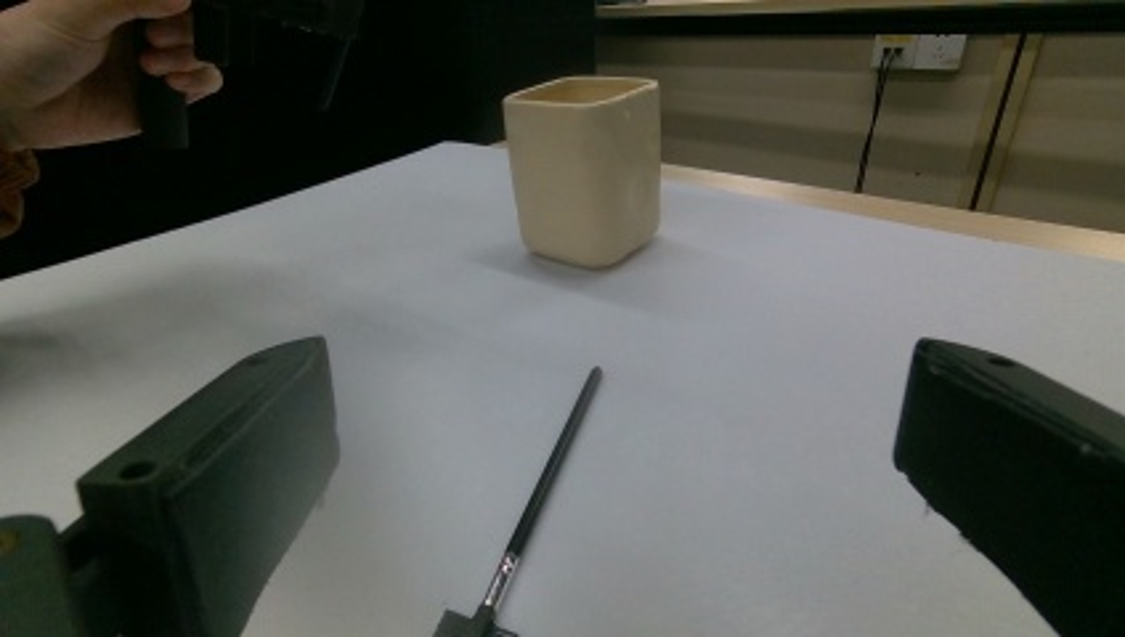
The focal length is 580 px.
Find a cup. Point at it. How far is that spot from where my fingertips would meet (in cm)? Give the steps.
Where the fingertips would meet: pixel (607, 361), depth ≈ 11.2 cm
Cup: pixel (579, 120), depth ≈ 33.2 cm
Ahead = object depth - fingertip depth = 33.2 - 11.2 = 22.0 cm
Right of the fingertips ≈ 0.2 cm
Down from the fingertips ≈ -12.3 cm
Distance = √(ahead² + right² + down²) = √(22.0² + 0.2² + (-12.3)²) = 25.2 cm
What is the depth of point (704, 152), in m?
1.646
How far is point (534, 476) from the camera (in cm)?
23.8
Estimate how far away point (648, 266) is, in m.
0.388
